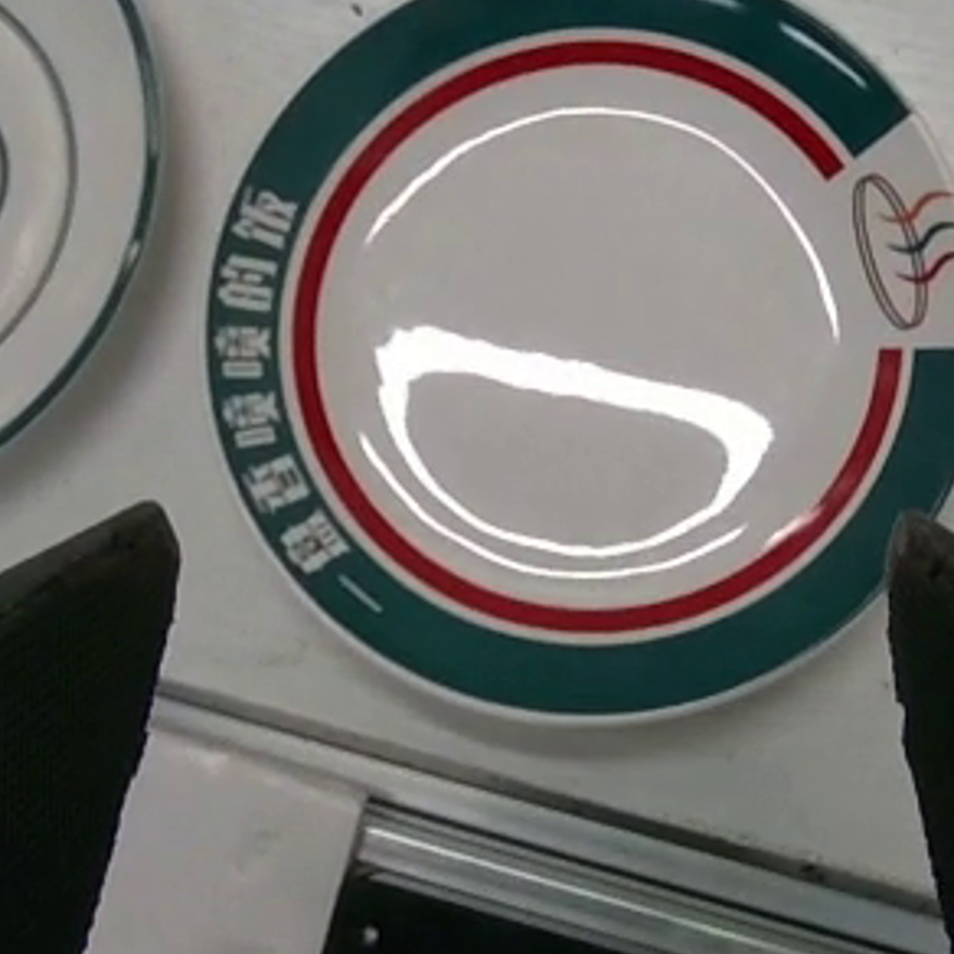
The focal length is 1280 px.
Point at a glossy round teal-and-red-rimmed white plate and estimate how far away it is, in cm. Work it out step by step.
Pixel: (596, 351)
Opposite edges: (321, 609), (867, 64)
Size in pixels = sqrt((867 - 321)^2 + (609 - 64)^2) = 771 px
Real size: about 20.0 cm
Depth = focal length * real size / size in pixels = 1280 * 20.0 / 771 = 33.2 cm
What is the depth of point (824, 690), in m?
0.34
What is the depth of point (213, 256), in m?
0.34
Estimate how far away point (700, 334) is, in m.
0.34
